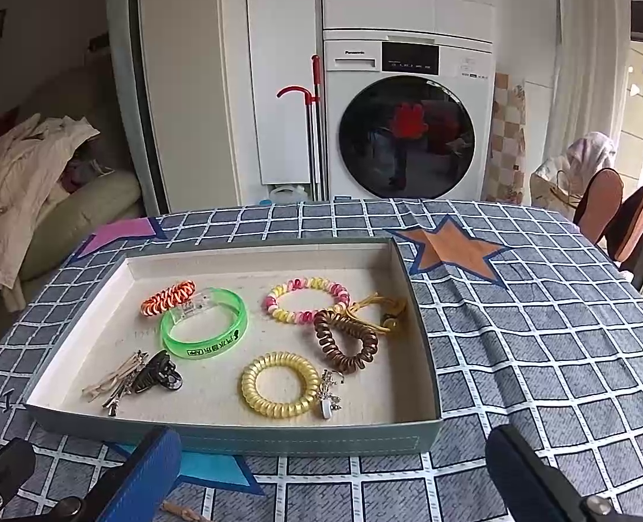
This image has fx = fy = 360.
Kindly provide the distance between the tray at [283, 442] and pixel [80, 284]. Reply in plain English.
36.1 cm or so.

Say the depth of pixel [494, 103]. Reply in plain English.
About 117.7 cm.

